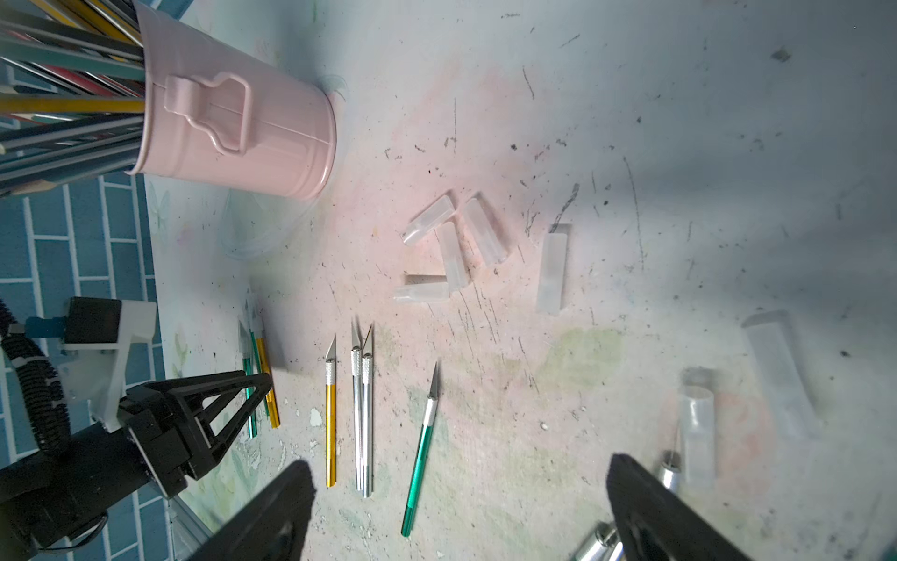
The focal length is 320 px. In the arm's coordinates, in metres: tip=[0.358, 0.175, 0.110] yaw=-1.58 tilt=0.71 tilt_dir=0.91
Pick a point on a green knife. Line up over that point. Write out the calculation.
Green knife: pixel (434, 384)
Where the gripper would land: (555, 379)
Gap right in the image: about -0.083 m
Gap up in the image: about -0.019 m
Image right, in the arm's axes = (cos(yaw), sin(yaw)) = (cos(-1.58), sin(-1.58)) = (-0.009, -1.000)
Image up, in the arm's axes = (-sin(yaw), cos(yaw)) = (1.000, -0.009)
Move = gap right * image right + gap up * image up = -0.083 * (-0.009, -1.000) + (-0.019) * (1.000, -0.009) = (-0.018, 0.083) m
New position = tip + move = (0.358, 0.175) + (-0.018, 0.083) = (0.340, 0.258) m
Length of the move = sqrt((-0.018)^2 + 0.083^2) = 0.085 m
Already lined up (within 0.02 m)? 0.085 >= 0.02, so no
